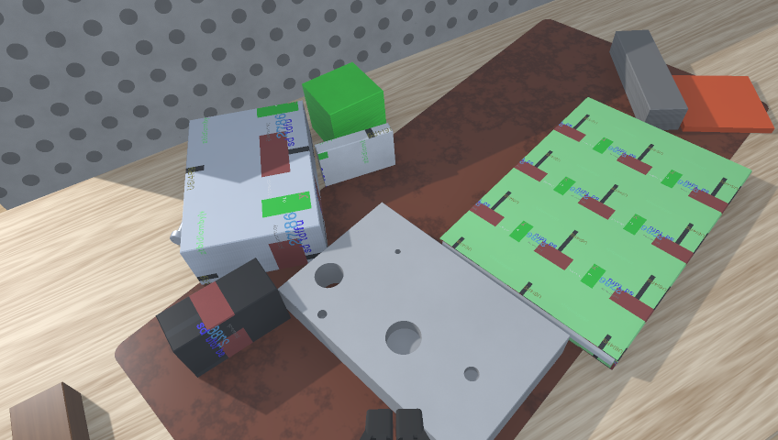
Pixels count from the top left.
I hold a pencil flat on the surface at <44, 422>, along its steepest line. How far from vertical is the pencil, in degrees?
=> 90°
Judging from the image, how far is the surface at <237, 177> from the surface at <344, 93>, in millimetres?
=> 135 millimetres
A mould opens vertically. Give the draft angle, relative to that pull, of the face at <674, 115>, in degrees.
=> 0°
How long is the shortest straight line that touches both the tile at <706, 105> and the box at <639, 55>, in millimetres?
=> 4 millimetres
